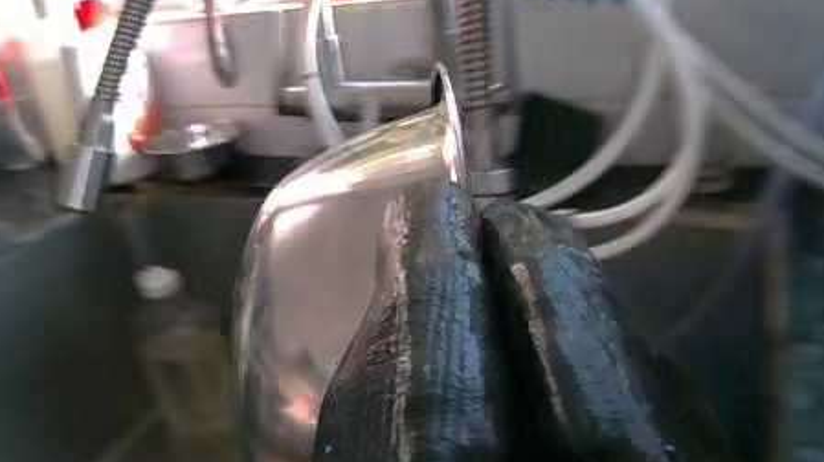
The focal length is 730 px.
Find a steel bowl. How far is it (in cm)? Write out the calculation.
Position in the image: (189, 153)
Edges: (148, 156), (232, 149)
Size in the image = sqrt((232 - 148)^2 + (156 - 149)^2) = 84 px
Real size: about 7.8 cm
Distance from the camera = focal length * real size / size in the image = 730 * 7.8 / 84 = 67.8 cm
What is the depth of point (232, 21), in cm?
63.3
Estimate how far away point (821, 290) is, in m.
0.338
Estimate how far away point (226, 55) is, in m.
0.644
